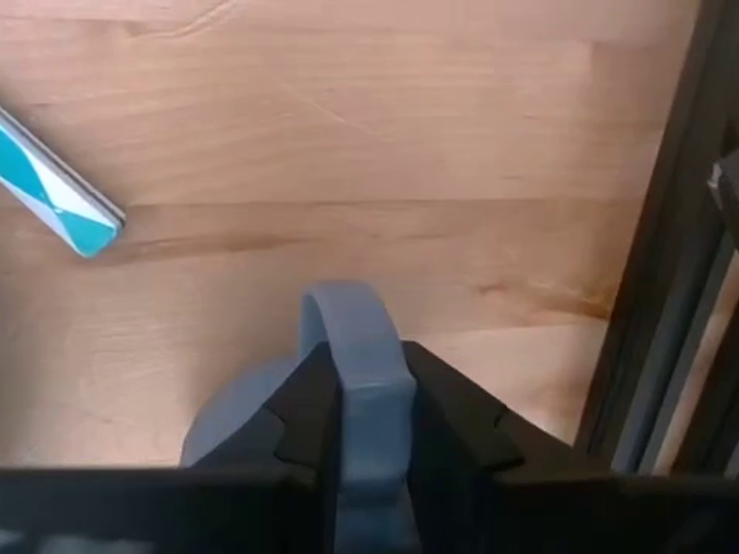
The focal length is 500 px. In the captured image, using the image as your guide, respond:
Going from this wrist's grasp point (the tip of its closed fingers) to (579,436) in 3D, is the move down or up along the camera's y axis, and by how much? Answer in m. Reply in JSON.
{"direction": "down", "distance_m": 0.043}

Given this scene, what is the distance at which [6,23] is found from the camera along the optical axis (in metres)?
0.107

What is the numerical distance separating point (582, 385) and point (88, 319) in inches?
6.73

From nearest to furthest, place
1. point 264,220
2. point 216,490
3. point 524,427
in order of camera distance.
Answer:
point 216,490, point 524,427, point 264,220

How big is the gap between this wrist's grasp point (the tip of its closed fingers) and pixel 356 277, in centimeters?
4.8

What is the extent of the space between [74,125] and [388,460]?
109 millimetres

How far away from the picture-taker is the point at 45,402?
148 millimetres

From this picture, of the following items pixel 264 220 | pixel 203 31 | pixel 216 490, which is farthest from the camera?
pixel 264 220

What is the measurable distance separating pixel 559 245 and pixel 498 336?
3.6cm

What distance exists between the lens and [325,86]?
0.426 ft

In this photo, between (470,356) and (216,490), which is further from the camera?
(470,356)

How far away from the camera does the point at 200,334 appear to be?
0.150m

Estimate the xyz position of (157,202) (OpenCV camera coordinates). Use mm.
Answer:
(-58, -20, 131)

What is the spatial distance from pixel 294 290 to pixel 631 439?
135mm

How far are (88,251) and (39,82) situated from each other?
4.3cm

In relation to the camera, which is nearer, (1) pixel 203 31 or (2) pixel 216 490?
(2) pixel 216 490

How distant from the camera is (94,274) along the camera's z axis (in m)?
0.135

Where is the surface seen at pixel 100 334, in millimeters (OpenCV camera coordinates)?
(-80, 17, 143)

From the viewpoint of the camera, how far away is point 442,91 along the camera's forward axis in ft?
0.451

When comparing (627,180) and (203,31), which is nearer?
(203,31)

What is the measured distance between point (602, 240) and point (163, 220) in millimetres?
136

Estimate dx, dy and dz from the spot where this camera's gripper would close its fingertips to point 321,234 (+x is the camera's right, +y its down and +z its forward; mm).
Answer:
(-14, -31, 36)

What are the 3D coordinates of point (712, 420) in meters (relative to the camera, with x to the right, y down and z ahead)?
(0.135, 0.057, 0.212)

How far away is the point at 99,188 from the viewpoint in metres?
0.126

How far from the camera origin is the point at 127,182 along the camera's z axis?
0.127 metres

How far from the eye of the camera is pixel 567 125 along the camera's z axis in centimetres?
15.0

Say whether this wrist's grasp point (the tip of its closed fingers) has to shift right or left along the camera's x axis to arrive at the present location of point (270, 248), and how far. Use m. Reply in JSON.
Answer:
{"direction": "left", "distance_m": 0.029}
